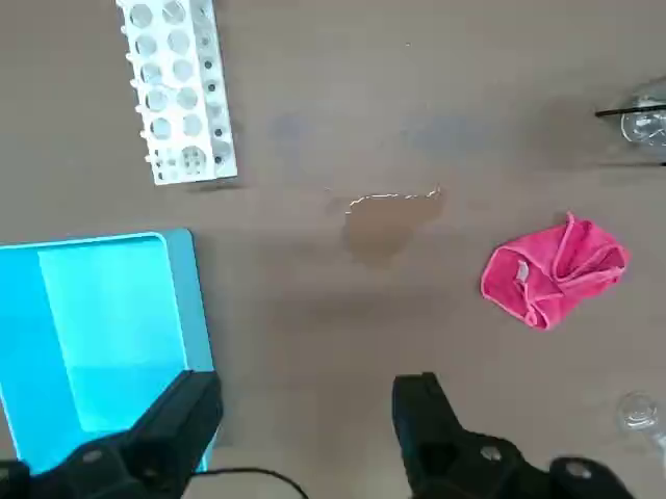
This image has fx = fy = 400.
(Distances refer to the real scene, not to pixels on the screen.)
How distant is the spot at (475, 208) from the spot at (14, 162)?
62.1 centimeters.

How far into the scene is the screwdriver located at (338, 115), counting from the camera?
I can't answer that: there isn't a screwdriver in the photo.

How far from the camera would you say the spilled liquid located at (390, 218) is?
54.3 centimeters.

